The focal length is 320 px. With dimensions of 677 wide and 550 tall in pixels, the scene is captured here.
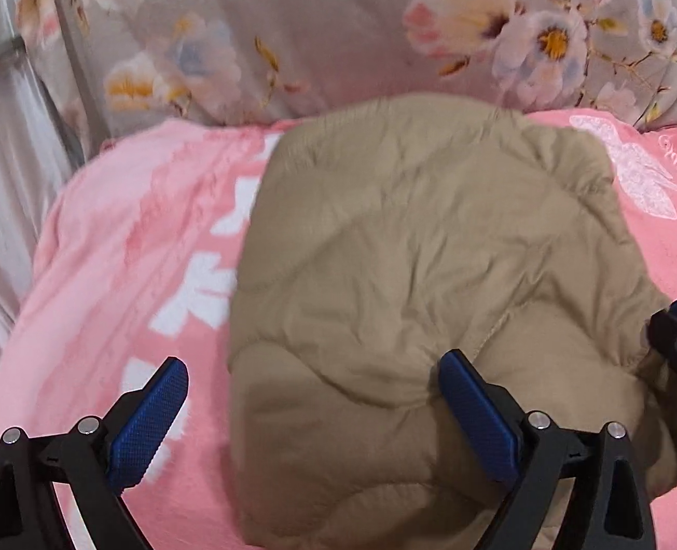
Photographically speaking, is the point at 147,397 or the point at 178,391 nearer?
the point at 147,397

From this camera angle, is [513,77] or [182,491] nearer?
[182,491]

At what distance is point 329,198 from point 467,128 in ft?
0.383

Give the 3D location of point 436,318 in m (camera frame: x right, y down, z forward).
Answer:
(0.041, 0.018, 0.129)

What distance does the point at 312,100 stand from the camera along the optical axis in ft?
1.632

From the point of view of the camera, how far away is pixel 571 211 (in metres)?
0.154

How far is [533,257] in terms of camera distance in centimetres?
13.4

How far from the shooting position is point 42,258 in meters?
0.387

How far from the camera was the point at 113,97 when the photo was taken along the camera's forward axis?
0.445 metres

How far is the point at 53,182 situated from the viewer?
1.400ft

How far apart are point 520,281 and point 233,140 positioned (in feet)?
1.750

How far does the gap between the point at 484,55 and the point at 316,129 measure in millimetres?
371

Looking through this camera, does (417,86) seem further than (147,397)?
Yes

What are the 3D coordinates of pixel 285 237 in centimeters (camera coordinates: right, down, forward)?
(-2.9, -2.1, 17.5)

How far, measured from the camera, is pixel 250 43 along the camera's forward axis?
40.1 cm

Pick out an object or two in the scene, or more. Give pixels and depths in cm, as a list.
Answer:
- pink blanket (105,290): 34.5 cm
- floral bedding (312,5): 33.9 cm

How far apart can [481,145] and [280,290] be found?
0.158 metres

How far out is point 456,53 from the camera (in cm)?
37.9
